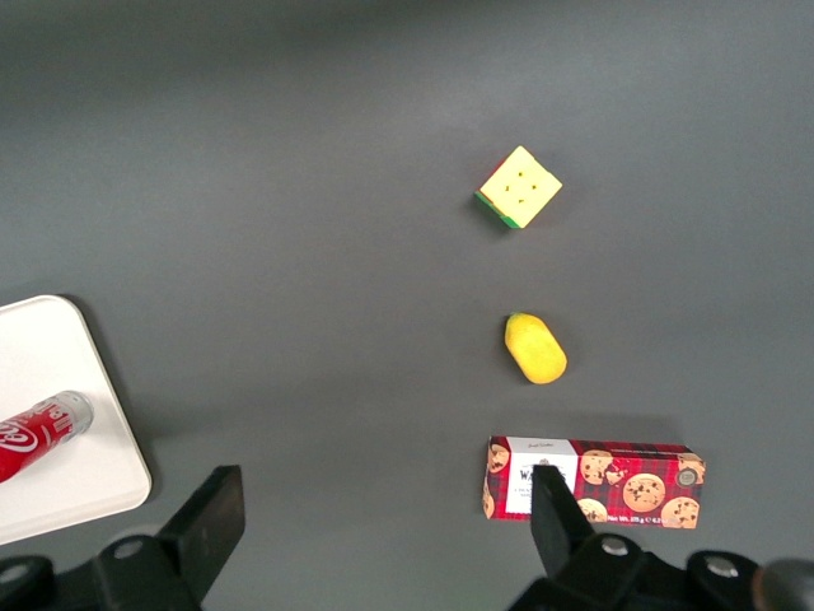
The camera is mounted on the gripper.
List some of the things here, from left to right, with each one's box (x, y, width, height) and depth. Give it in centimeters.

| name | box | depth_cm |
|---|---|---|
| white tray | [0, 295, 151, 250] | 54.8 |
| red soda bottle | [0, 391, 93, 91] | 47.3 |
| yellow sponge block | [476, 146, 86, 82] | 46.6 |
| red cookie box | [483, 437, 223, 91] | 53.9 |
| yellow mango | [505, 312, 62, 72] | 50.3 |

